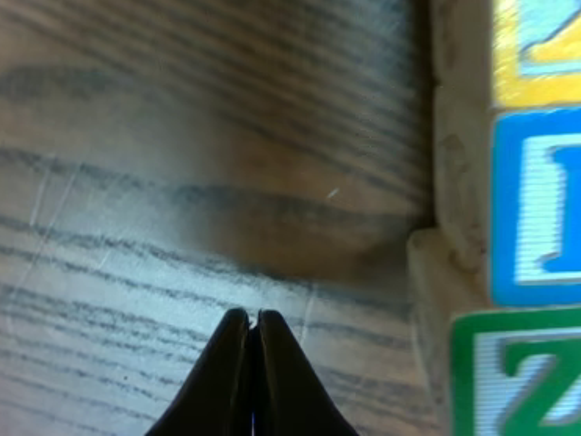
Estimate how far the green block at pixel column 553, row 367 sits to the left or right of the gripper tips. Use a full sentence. For the fingers to line up with the green block at pixel column 553, row 367, the hand should shift 4.9 cm to the right.
